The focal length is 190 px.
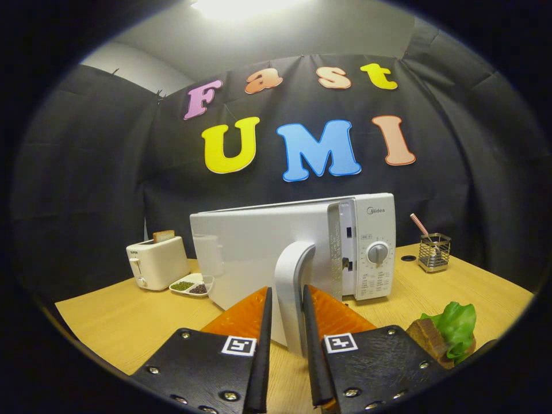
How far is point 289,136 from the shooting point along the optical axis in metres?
0.776

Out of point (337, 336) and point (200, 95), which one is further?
point (200, 95)

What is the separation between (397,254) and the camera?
1.827 ft

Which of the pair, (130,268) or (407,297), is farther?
(130,268)

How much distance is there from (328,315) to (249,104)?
1.032 meters

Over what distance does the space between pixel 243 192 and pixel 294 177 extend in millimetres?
237

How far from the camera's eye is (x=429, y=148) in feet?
1.958

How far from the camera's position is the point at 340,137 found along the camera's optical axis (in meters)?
0.726

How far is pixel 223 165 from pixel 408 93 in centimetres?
107.0

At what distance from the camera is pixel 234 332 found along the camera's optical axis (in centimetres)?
7.5

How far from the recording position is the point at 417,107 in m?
0.603

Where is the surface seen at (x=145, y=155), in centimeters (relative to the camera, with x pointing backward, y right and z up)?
(-94.3, -82.7, 38.1)

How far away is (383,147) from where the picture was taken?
68.0 centimetres

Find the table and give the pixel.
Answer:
(131,328)

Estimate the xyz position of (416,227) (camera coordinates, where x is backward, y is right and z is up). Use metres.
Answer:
(-0.636, 0.596, -0.093)

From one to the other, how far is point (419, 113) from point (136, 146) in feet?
5.161

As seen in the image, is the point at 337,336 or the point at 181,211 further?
the point at 181,211

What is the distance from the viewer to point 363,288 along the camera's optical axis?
313 millimetres
